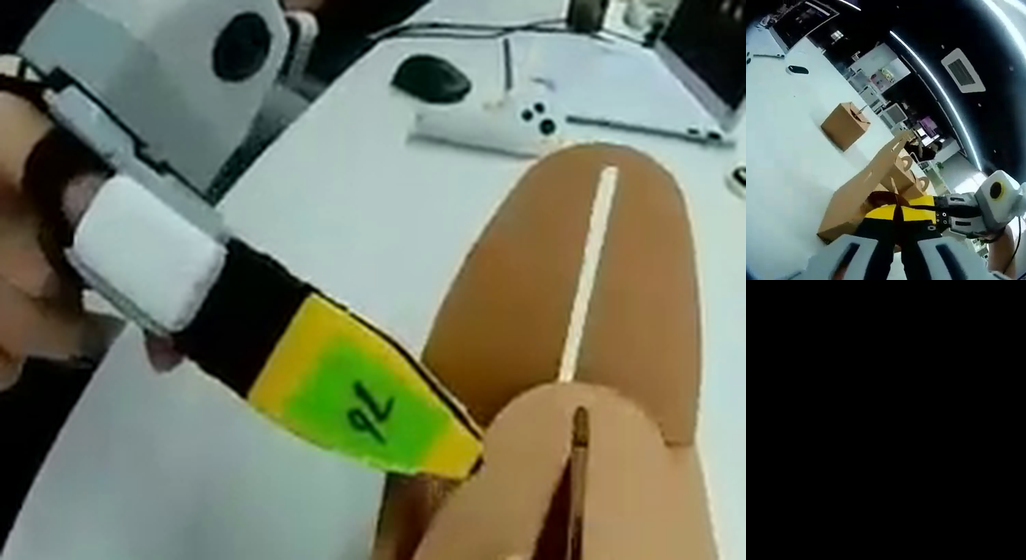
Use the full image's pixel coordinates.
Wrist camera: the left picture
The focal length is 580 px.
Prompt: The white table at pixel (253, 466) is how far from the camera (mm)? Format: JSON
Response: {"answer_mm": 256}

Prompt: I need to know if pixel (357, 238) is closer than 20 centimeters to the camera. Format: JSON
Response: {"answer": false}

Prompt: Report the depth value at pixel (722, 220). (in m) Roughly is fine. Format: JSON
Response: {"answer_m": 0.42}

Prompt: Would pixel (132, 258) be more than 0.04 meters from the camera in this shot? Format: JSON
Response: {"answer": true}

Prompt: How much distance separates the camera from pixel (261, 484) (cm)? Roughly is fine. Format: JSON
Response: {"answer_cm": 25}

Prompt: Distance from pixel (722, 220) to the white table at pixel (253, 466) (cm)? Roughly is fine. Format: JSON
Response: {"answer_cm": 41}

